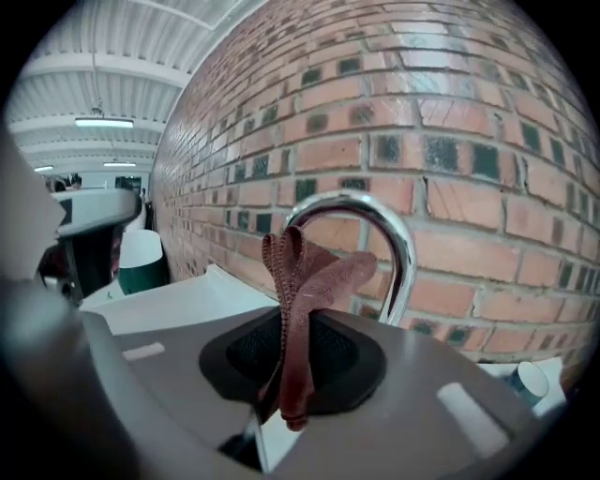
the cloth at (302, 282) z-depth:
10 centimetres
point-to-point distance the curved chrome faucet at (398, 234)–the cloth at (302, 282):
9 centimetres
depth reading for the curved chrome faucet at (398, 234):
10 centimetres
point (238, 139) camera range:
32 centimetres
